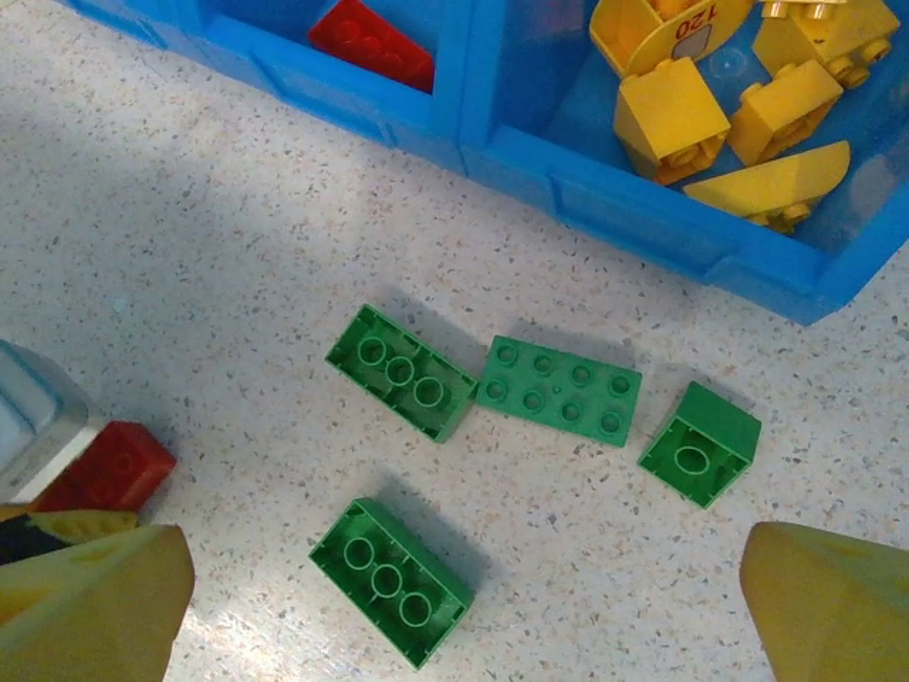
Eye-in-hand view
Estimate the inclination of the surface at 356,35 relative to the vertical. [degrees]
87 degrees
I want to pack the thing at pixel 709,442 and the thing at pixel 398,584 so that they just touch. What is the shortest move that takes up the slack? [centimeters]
8.6cm
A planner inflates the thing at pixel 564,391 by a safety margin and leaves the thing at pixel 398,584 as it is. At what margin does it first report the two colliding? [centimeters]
6.0cm
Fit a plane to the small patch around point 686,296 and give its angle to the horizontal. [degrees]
0 degrees
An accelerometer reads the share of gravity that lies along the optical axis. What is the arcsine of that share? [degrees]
73 degrees
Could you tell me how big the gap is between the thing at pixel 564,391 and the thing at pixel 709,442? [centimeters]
1.0cm
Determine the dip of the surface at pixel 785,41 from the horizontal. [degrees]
89 degrees
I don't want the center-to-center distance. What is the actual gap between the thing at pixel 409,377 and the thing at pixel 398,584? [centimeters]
3.5cm
